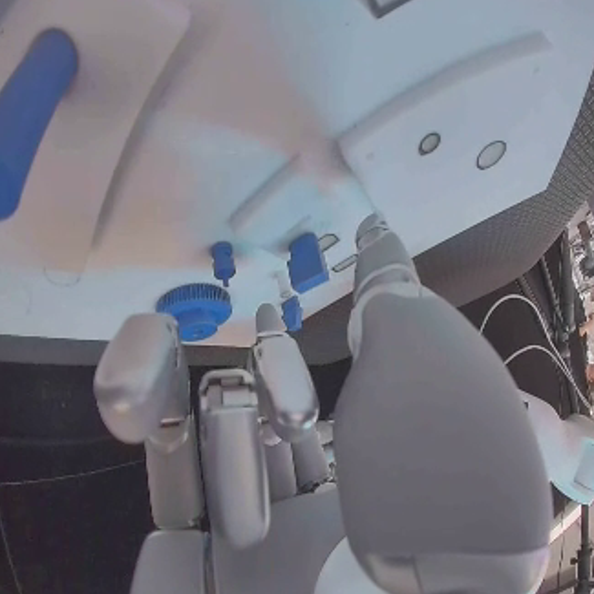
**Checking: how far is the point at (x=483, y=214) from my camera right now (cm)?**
About 18 cm.

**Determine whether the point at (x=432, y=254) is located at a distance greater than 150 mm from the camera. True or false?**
true

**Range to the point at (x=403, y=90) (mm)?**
Looks like 92 mm.

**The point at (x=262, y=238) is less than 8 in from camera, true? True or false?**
true

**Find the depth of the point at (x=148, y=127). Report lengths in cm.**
The point at (x=148, y=127) sits about 8 cm away.

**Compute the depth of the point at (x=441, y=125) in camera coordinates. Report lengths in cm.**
Maybe 10 cm.

